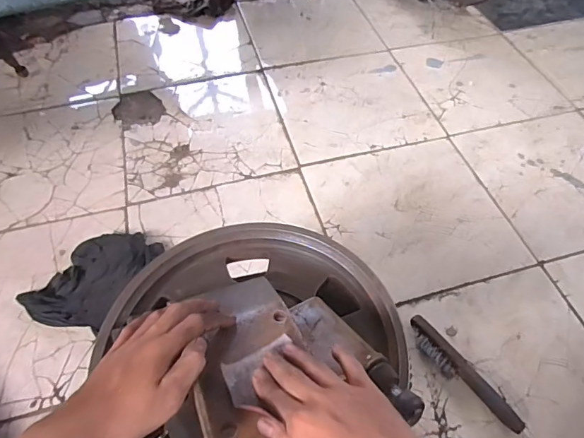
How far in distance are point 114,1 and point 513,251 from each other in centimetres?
149.6

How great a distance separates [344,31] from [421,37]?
250mm

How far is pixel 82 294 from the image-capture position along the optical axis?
850 millimetres

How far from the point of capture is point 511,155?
3.619ft

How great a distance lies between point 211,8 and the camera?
1.48 meters

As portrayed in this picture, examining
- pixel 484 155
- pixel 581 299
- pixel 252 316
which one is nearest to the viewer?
pixel 252 316

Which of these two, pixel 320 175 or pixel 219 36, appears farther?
pixel 219 36

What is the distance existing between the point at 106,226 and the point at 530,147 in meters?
1.04

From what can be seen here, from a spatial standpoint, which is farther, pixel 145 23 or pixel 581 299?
pixel 145 23

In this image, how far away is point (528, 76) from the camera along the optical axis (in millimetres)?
1295

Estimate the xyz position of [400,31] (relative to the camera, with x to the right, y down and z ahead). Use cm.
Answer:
(36.1, -61.8, 144.0)

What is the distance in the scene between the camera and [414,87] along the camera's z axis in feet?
4.14

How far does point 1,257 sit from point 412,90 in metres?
1.07

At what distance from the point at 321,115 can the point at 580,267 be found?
0.71 meters

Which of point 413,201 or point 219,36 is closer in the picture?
point 413,201

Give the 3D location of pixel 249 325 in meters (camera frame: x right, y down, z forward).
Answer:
(-0.040, 0.102, 0.436)

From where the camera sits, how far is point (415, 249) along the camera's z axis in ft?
3.06

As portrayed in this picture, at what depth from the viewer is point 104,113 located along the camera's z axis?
1.23 m

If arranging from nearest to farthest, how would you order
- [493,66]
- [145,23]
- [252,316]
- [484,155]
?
1. [252,316]
2. [484,155]
3. [493,66]
4. [145,23]

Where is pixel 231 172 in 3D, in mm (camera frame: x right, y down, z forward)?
(-141, -112, 1077)

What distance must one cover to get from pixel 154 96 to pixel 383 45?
0.72 metres

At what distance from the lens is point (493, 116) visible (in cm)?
119.1

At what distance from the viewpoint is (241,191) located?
104.0 cm
